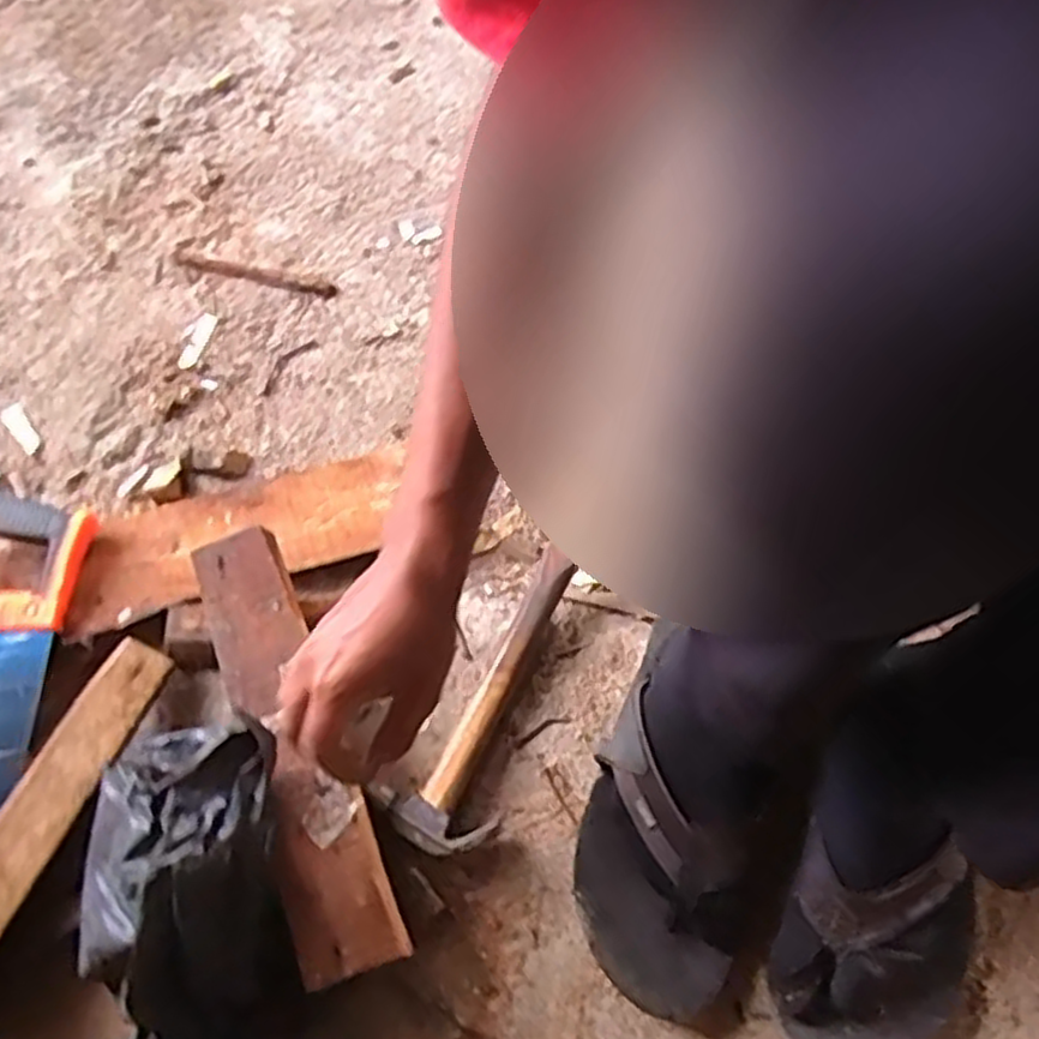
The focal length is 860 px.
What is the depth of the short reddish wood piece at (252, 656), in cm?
57.8
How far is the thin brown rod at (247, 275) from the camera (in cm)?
85.2
